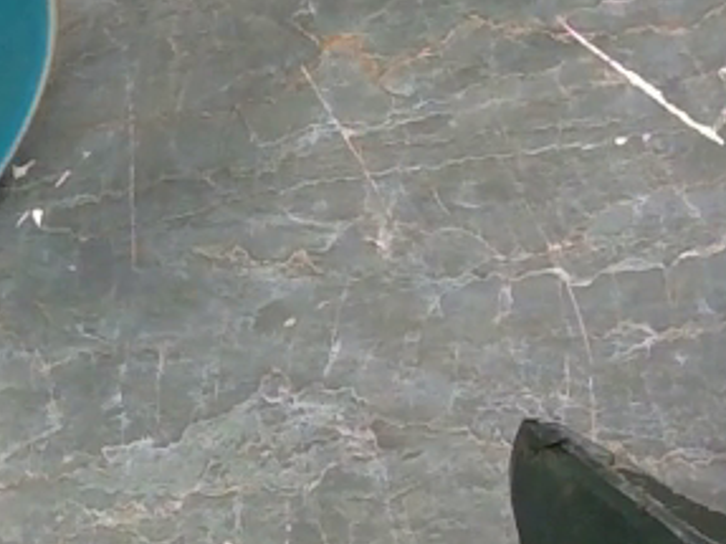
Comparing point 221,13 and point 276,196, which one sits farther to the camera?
point 221,13

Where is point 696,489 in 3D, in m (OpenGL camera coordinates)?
(0.085, -0.056, -0.293)

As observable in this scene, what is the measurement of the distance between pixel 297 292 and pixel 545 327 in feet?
0.27

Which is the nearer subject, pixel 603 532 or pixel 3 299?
pixel 603 532

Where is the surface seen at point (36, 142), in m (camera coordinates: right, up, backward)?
(-0.131, 0.052, -0.427)

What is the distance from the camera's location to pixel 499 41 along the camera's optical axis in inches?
14.49

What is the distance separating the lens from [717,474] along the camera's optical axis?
0.962 ft

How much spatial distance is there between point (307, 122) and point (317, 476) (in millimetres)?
126

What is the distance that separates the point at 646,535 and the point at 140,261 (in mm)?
299

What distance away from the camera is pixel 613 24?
35.6 cm

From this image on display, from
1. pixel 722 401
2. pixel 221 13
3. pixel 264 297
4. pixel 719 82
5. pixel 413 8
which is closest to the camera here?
pixel 722 401

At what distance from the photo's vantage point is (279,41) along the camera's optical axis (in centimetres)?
40.2

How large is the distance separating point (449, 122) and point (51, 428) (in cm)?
17.0

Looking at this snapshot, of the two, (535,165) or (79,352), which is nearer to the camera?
(535,165)

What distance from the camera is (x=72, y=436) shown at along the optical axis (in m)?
0.37

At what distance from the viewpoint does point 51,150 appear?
422 mm

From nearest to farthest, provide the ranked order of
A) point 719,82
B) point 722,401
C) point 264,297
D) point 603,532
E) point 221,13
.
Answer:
point 603,532, point 722,401, point 719,82, point 264,297, point 221,13

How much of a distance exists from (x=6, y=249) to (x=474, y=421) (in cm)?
19.9

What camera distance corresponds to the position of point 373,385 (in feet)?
1.10

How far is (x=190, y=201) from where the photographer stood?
0.39 metres

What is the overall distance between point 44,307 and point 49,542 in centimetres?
8.8

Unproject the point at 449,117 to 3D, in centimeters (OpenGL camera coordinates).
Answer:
(2.6, 5.0, -36.3)

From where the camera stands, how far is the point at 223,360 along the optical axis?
357 millimetres
